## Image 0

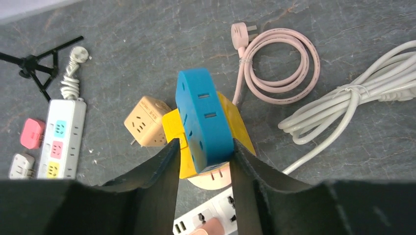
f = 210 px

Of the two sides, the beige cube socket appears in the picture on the left.
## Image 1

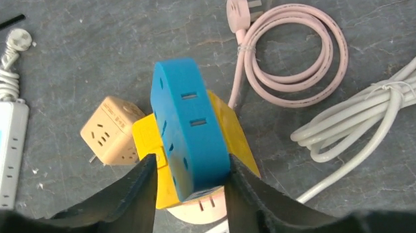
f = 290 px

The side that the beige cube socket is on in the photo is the left.
